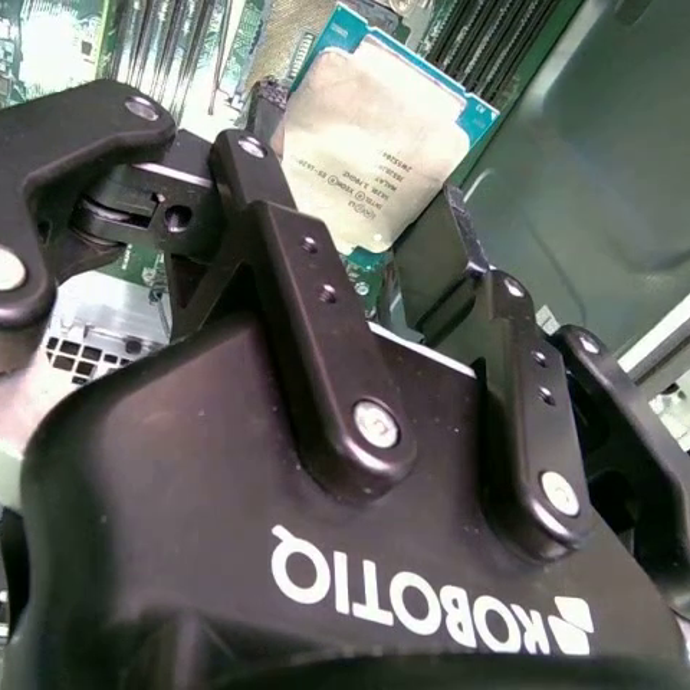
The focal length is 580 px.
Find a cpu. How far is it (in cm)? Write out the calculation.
Location: (384, 135)
Edge pixels: (291, 91), (435, 191)
Apparent span = sqrt((435 - 291)**2 + (191 - 91)**2) = 175 px
Physical span ~ 4.0 cm
Distance = focal length * physical span / apparent span = 580 * 4.0 / 175 = 13.3 cm
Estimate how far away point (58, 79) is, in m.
0.240
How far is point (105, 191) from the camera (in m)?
0.094
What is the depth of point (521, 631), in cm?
6.1
